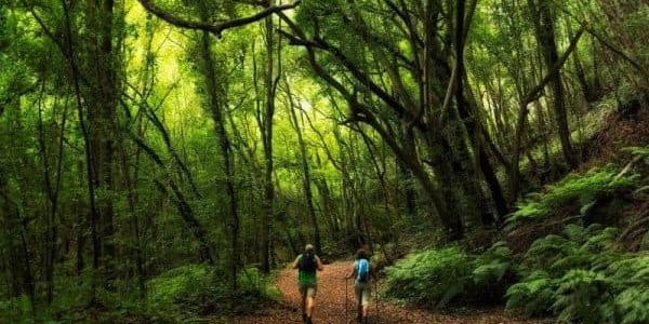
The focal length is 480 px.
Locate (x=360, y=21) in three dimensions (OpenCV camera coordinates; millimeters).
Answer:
(965, -3759, 12734)

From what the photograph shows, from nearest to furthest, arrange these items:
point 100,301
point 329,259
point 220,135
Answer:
point 100,301
point 220,135
point 329,259

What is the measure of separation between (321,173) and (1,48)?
18469mm

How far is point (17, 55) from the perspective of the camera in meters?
9.98

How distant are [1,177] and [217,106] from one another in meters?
4.87

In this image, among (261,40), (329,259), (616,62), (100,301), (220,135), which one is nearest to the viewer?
(100,301)

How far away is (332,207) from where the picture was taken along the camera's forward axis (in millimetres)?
31234

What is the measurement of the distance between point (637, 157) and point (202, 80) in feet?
35.9

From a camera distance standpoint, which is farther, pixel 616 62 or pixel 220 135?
pixel 616 62

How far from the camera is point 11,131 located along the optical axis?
10617mm

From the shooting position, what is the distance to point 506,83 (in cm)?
1884

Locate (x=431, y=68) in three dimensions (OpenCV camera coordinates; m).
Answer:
(3.16, -2.77, 14.18)

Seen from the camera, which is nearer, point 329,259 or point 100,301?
point 100,301

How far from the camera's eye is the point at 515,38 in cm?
1355

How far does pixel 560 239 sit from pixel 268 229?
8.02 m

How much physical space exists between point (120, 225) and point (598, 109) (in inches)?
597

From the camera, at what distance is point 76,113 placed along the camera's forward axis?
1230 cm

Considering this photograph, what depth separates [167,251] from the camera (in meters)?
12.4

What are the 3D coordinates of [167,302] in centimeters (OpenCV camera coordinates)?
(-329, 295, 999)

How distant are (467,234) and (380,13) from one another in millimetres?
6784

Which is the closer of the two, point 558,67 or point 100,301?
point 100,301

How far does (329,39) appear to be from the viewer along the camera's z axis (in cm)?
1376

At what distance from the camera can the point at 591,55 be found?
57.0 ft
